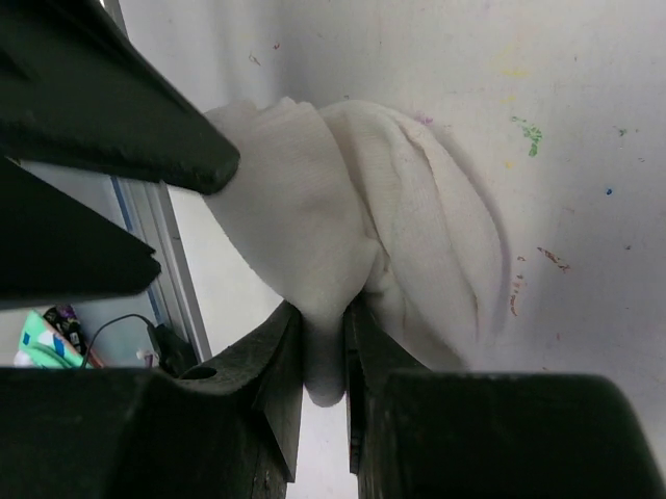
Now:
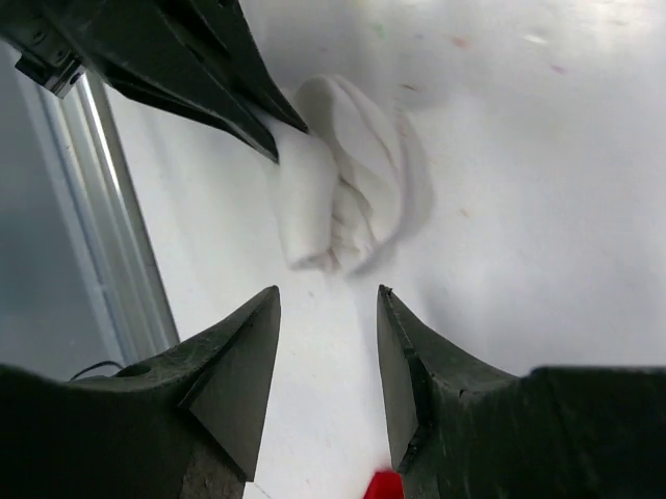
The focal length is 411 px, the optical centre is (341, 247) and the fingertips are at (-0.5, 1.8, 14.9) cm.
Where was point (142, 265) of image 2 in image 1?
[167, 235]
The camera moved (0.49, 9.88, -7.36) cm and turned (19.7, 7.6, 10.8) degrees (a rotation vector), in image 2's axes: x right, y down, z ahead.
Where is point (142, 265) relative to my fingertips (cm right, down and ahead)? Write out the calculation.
Match in image 1: (167, 235)
Lens distortion: small
With the camera's turn undone = (167, 235) rotated by (-19.7, -7.6, -10.8) degrees = (99, 429)
Disparity in y = 429 - 265 = 164 px
Pixels from centre = 429 - 247 = 182 px
Depth = (focal length * move down - pixels from centre * move ahead) / disparity = (411 * 9.88 - 182 * (-7.36)) / 164 = (4060.68 - (-1339.52)) / 164 = 5400.2 / 164 = 32.9 cm
Right of the camera ≈ -16.1 cm
Down from the camera ≈ 1.5 cm
From the fingertips = (right, down, depth) - fingertips = (-16.1, 1.5, 32.9) - (-0.5, 1.8, 14.9) = (-15.6, -0.3, 18.0) cm
Between the fingers? no
